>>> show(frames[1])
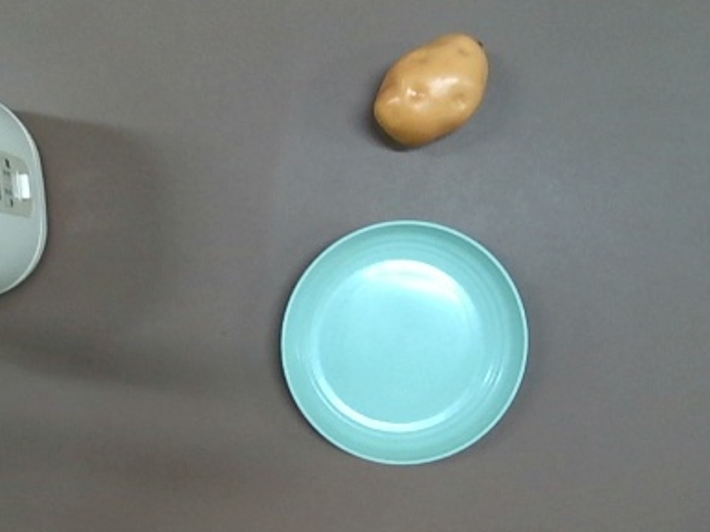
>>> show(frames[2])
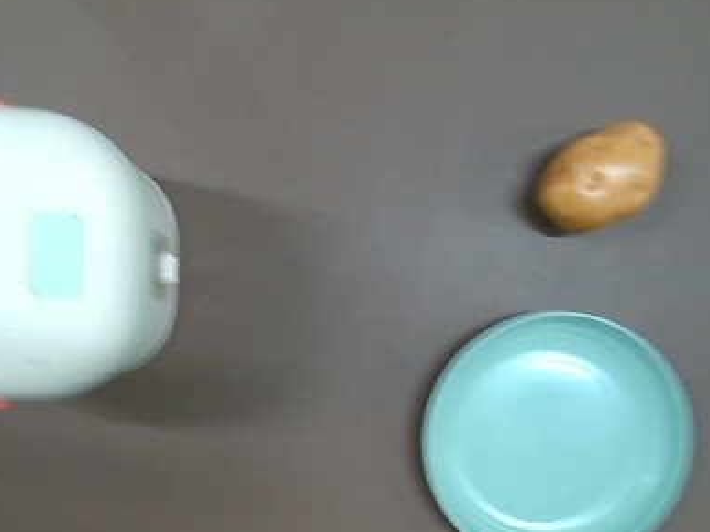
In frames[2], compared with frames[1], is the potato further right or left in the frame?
Right.
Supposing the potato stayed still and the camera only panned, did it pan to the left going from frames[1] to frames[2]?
Yes.
